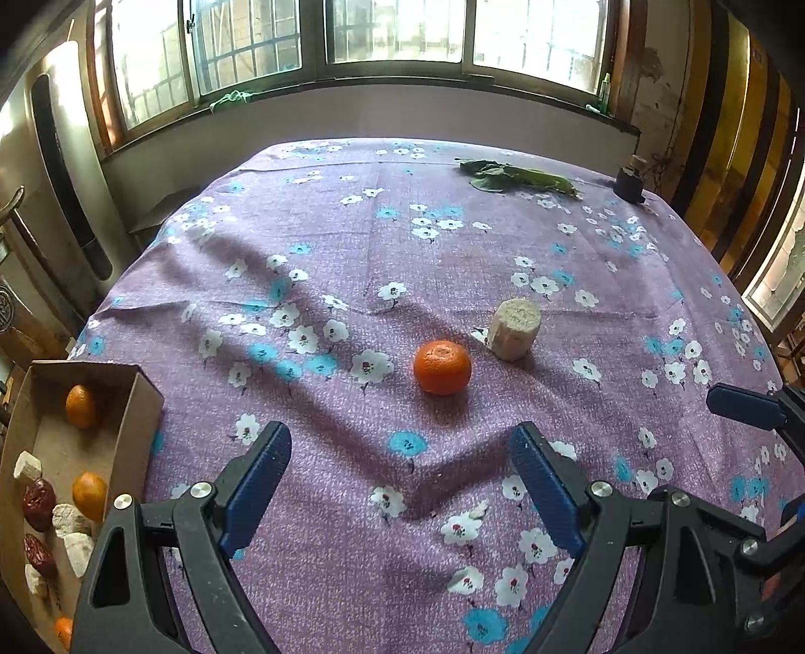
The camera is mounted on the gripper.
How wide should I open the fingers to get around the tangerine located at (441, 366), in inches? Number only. 1.4
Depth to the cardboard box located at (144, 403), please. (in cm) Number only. 14.9
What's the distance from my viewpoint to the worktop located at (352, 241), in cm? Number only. 29.8
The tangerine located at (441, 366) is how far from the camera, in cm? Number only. 17.6
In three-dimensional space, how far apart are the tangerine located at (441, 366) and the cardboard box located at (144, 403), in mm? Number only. 197
